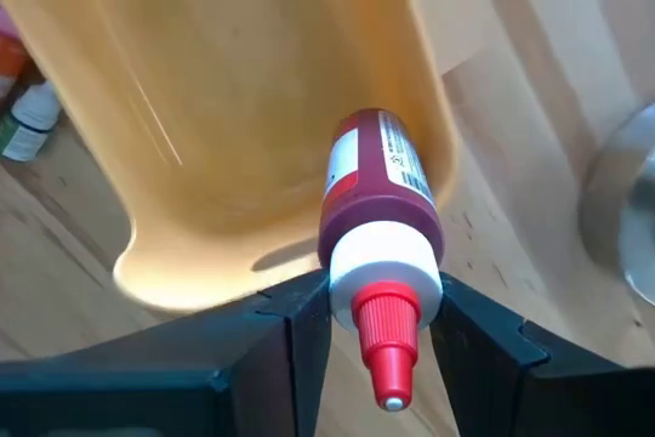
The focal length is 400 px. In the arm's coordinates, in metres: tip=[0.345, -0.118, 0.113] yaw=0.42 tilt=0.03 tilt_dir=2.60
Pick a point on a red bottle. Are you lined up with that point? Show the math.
Red bottle: pixel (381, 244)
Spot straight below the gripper: (384, 286)
Gap right in the image ≈ -0.002 m
Gap up in the image ≈ 0.017 m
Image right, in the arm's axes = (cos(yaw), sin(yaw)) = (cos(0.42), sin(0.42)) = (0.913, 0.408)
Image up, in the arm's axes = (-sin(yaw), cos(yaw)) = (-0.408, 0.913)
Move = gap right × image right + gap up × image up = -0.002 × (0.913, 0.408) + 0.017 × (-0.408, 0.913) = (-0.009, 0.015) m
Goal = tip + move = (0.345, -0.118) + (-0.009, 0.015) = (0.336, -0.103) m
Distance to move = √((-0.009)² + 0.015²) = 0.017 m
Lined up (within 0.02 m)? 0.017 < 0.02, so yes
